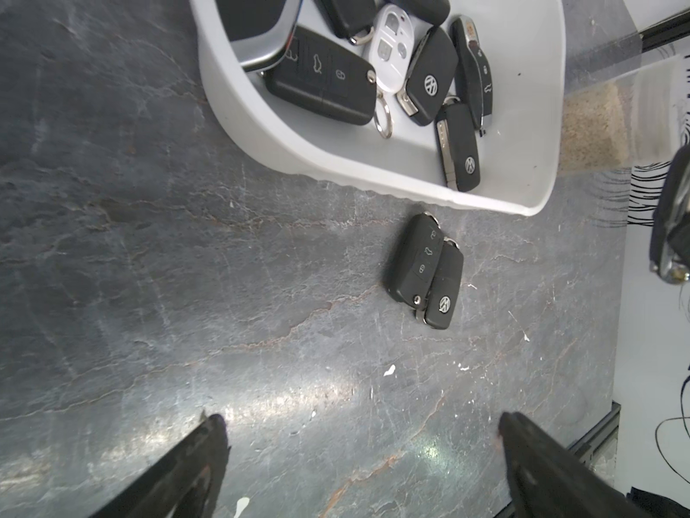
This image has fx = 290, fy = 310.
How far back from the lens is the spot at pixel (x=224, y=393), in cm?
Close to 15.4 cm.
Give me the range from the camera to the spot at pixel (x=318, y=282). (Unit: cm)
The camera is 18.0 cm from the spot at pixel (x=318, y=282).
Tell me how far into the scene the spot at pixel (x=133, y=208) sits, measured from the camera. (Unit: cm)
The spot at pixel (x=133, y=208) sits about 13.1 cm away.
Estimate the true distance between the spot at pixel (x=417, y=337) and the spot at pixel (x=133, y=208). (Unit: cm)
Just about 19.7 cm.
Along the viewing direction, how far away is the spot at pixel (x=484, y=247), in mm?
The camera is 276 mm from the spot at pixel (x=484, y=247).
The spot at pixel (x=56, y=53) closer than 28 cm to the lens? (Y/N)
Y.
